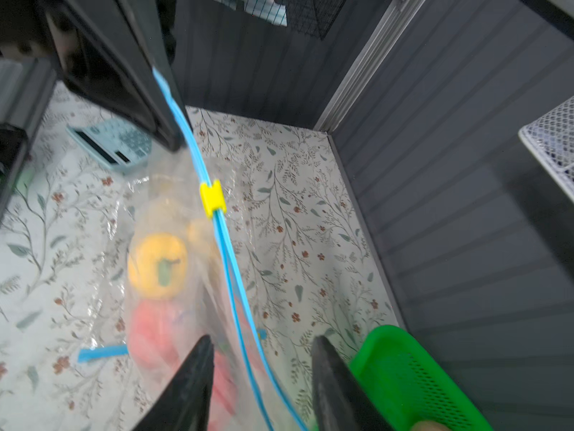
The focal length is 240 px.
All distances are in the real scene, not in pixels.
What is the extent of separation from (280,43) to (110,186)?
0.49m

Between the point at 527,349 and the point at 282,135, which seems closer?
the point at 527,349

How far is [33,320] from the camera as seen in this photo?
0.29 metres

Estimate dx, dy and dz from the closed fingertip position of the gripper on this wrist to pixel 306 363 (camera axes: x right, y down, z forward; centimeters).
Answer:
(4.0, 18.8, 32.9)

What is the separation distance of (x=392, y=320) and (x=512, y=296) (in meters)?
0.20

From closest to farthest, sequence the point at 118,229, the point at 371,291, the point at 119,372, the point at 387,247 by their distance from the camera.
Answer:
the point at 119,372
the point at 118,229
the point at 371,291
the point at 387,247

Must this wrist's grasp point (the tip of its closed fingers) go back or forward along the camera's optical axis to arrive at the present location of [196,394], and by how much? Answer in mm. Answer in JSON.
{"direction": "back", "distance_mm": 25}

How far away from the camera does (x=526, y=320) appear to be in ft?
1.31

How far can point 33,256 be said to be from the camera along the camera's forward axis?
325mm

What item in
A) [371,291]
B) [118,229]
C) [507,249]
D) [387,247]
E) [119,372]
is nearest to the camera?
[119,372]

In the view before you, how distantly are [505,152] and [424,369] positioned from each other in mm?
352

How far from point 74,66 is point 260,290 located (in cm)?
40.1

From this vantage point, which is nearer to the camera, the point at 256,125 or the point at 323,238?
the point at 323,238

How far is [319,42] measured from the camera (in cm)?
61.2

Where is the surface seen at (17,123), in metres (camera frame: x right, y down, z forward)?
(-0.502, -0.160, 0.399)

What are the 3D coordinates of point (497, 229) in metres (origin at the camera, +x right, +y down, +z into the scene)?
(0.344, 0.021, 0.433)

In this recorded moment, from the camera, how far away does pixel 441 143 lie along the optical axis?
1.691 feet

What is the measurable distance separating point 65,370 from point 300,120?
30.85 inches

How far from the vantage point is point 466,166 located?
475 mm

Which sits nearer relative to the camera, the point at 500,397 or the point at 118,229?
the point at 118,229

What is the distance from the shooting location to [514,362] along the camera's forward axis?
1.345 ft

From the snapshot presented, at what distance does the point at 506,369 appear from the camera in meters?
0.42

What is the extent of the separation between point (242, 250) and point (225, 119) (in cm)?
35.0

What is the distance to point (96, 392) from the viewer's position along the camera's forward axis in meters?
0.29

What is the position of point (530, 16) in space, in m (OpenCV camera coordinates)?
(0.373, -0.287, 0.406)

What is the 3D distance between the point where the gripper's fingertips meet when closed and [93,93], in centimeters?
14.0

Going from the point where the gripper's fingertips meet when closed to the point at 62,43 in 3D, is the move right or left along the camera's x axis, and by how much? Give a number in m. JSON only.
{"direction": "left", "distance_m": 0.092}
